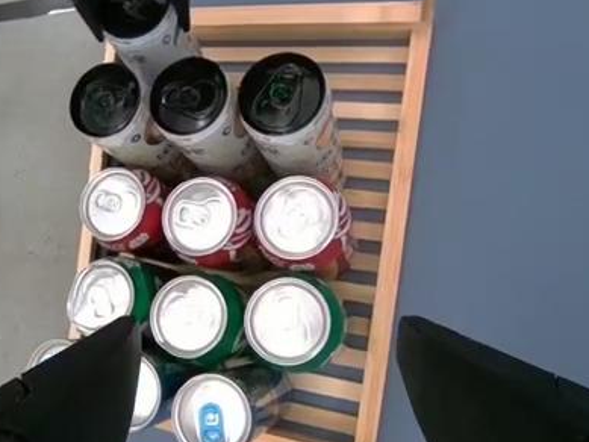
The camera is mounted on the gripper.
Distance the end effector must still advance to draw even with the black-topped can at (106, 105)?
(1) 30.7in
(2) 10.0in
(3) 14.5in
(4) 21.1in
2
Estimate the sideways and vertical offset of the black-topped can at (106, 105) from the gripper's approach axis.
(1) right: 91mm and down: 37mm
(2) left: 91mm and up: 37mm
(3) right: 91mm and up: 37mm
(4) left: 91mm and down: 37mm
2
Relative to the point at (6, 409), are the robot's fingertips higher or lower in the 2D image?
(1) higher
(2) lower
1
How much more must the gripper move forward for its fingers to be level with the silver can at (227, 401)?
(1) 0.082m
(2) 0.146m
2
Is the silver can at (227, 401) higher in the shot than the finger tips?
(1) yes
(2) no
2
